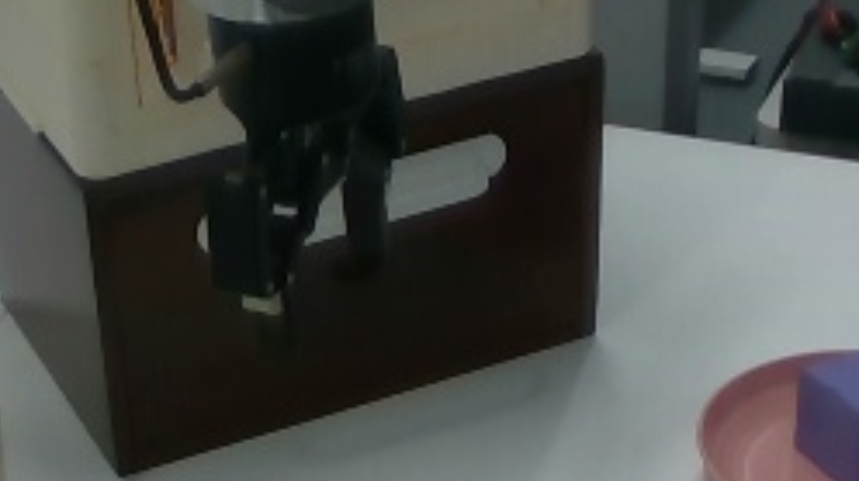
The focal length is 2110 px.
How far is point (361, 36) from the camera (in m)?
0.930
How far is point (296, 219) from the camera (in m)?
0.962
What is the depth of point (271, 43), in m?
0.915
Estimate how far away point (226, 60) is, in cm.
93.6
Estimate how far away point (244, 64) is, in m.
0.929
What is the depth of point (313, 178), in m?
0.960
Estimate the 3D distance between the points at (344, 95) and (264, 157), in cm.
4.6
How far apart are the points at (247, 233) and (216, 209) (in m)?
0.018
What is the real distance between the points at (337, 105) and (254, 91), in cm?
3.7
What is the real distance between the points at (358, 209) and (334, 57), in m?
0.142
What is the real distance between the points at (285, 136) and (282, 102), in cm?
2.1
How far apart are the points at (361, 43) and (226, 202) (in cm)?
9.2
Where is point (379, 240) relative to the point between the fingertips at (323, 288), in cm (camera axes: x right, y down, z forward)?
2.9, -2.5, 2.2
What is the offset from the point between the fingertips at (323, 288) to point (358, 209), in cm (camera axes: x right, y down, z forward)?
1.8, -4.0, 1.8
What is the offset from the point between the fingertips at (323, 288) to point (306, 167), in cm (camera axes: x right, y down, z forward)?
-1.2, -5.3, -6.9
